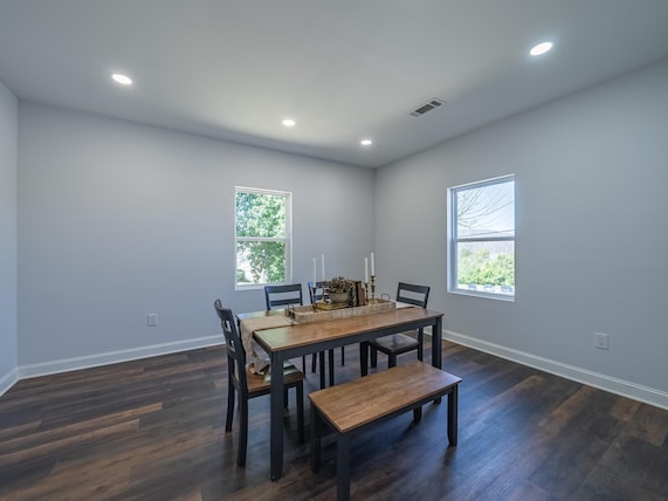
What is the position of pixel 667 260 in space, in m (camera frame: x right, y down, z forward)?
(2.60, 0.08, 2.19)

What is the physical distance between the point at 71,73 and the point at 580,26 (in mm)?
3817

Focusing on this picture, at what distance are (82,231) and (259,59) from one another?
8.37 ft

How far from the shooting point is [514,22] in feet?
5.95

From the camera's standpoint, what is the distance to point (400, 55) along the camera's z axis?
2116 millimetres

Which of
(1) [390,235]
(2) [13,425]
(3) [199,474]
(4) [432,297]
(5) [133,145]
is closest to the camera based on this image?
(3) [199,474]

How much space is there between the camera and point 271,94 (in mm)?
2607

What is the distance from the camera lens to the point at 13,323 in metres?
2.61

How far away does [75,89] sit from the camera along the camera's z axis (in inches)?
99.4

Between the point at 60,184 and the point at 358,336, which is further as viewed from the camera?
the point at 60,184

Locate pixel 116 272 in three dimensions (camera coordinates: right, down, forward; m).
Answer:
(-2.41, 0.24, 3.09)

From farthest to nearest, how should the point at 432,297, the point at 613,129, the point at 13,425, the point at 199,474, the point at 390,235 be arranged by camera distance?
1. the point at 390,235
2. the point at 432,297
3. the point at 613,129
4. the point at 13,425
5. the point at 199,474

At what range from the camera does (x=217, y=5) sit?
168 centimetres

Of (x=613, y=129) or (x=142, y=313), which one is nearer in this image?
(x=613, y=129)

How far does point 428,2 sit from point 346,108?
51.3 inches

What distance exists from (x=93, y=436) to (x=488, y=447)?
2608 millimetres

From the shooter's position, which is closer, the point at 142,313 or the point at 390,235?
the point at 142,313

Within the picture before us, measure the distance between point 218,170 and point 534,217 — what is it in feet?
12.3

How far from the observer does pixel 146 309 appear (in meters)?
3.22

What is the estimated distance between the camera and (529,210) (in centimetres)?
297

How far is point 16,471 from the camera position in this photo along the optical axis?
158 cm

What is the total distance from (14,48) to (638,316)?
207 inches

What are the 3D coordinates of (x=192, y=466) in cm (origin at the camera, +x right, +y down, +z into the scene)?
(-82, 126, 162)
